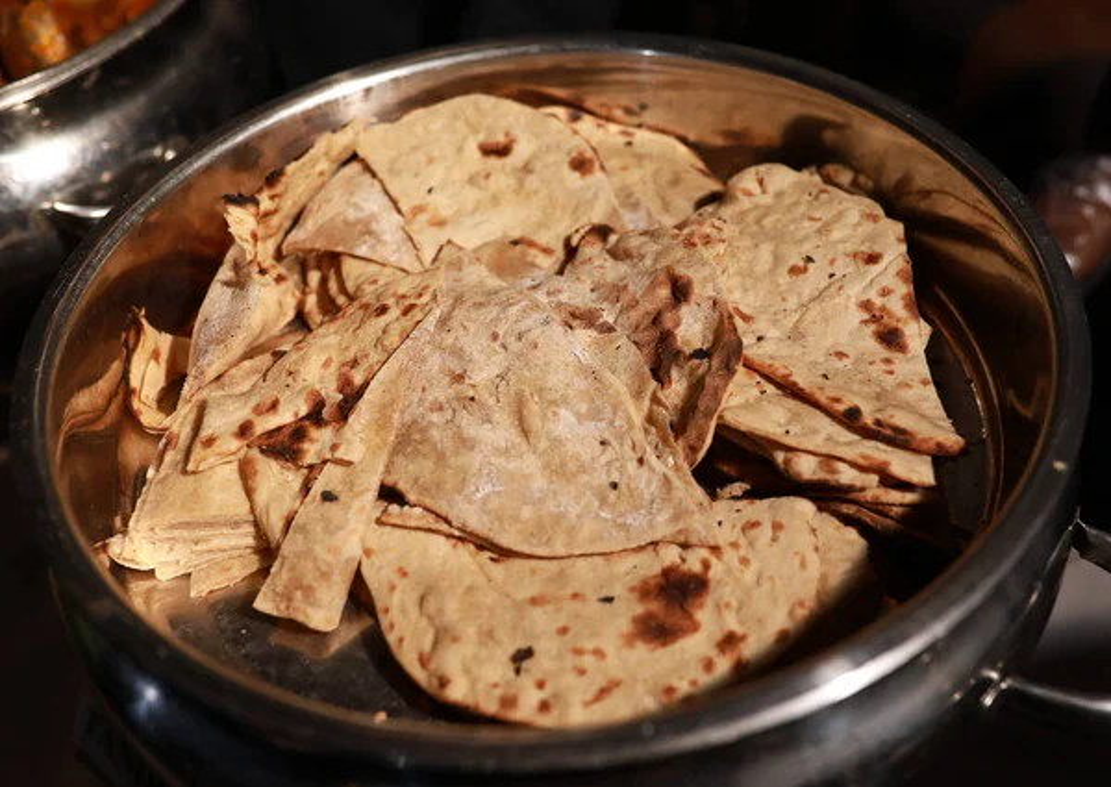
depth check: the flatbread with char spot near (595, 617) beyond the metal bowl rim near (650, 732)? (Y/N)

Y.

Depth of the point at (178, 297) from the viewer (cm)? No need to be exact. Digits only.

75

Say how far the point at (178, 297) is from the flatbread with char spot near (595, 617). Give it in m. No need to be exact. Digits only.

0.26

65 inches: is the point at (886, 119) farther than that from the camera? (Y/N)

N.

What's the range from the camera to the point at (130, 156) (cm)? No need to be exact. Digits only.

79

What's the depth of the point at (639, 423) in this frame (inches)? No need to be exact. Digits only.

25

